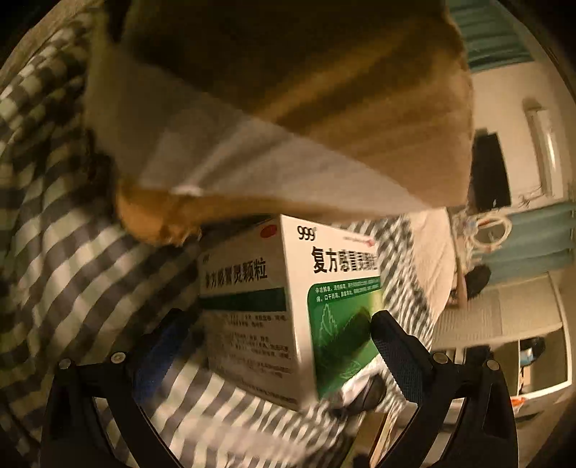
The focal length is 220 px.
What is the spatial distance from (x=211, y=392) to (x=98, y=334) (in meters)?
0.072

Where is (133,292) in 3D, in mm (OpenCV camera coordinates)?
(-75, 23, 94)

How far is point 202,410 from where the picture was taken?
0.322 ft

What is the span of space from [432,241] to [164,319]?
1.554ft

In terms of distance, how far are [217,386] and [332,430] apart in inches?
6.47

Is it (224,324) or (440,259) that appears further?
(440,259)

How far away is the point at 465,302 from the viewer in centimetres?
118.7

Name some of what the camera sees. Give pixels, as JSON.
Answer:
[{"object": "cardboard box", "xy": [324, 119]}]

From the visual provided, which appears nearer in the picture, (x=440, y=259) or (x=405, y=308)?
(x=405, y=308)

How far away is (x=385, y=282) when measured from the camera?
0.276 meters

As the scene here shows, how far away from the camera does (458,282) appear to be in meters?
1.194

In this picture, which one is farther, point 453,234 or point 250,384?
point 453,234

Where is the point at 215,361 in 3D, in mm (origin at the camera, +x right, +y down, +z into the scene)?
(-35, 63, 106)

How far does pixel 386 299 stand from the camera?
11.16 inches

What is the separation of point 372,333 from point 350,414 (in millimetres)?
146

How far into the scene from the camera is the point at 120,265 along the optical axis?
3.60 inches

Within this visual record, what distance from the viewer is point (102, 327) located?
76mm

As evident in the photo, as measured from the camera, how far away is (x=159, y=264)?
4.21 inches
